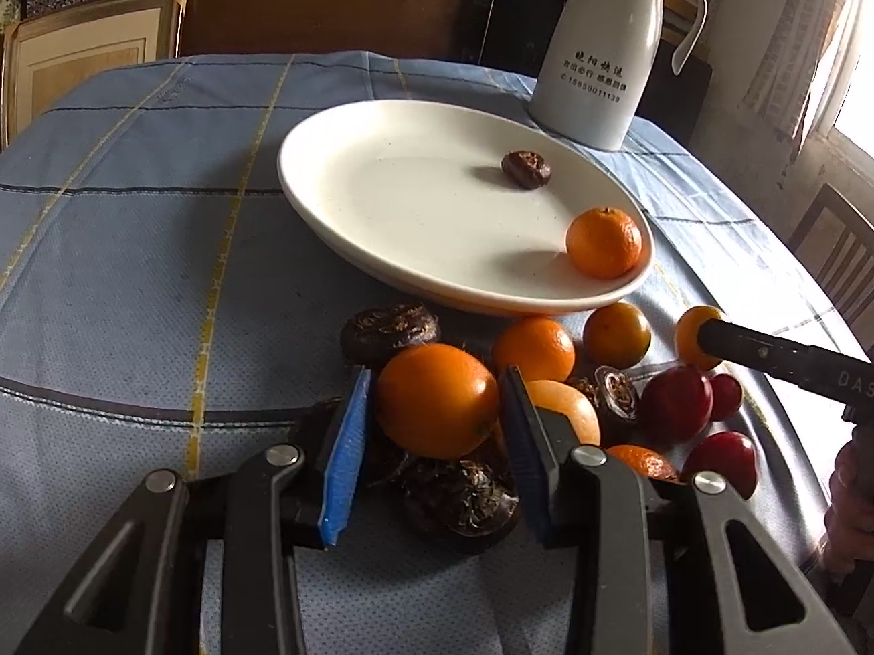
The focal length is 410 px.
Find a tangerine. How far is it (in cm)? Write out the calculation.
Pixel: (538, 345)
Endpoints: (491, 349), (574, 348)
Apparent size = √((574 − 491)² + (349 − 348)²) = 83 px
Physical size ≈ 3.7 cm
Distance = focal length × physical size / apparent size = 410 × 3.7 / 83 = 18.3 cm
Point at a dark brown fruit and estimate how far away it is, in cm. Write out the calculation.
Pixel: (523, 167)
Endpoints: (509, 152), (545, 184)
Apparent size = √((545 − 509)² + (184 − 152)²) = 48 px
Physical size ≈ 3.9 cm
Distance = focal length × physical size / apparent size = 410 × 3.9 / 48 = 33.3 cm
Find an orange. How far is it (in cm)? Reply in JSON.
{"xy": [438, 399], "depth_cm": 10.8}
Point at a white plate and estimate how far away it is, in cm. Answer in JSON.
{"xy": [400, 185], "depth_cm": 28.8}
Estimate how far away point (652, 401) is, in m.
0.17
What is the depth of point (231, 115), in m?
0.34
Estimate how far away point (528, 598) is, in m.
0.11
